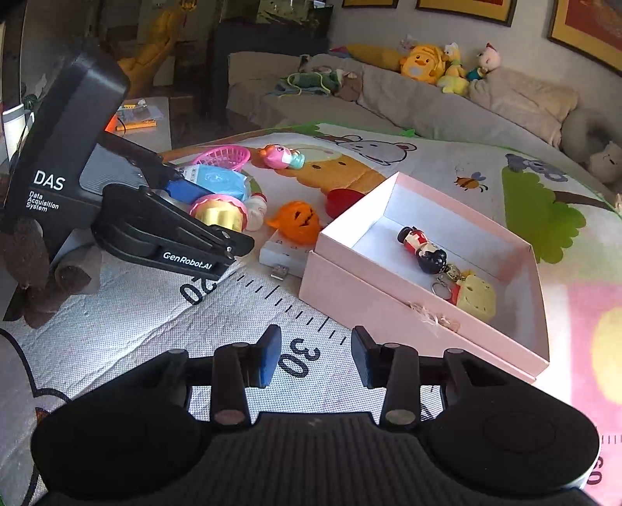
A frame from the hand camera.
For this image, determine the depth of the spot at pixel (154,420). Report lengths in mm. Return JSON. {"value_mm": 49}
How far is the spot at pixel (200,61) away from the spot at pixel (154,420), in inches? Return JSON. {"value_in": 152.4}
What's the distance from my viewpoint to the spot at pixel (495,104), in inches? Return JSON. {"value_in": 34.7}
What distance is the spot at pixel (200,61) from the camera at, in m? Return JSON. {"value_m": 2.716}
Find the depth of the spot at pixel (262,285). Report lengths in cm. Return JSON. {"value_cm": 24.3}
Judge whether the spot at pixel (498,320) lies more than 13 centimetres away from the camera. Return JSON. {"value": true}
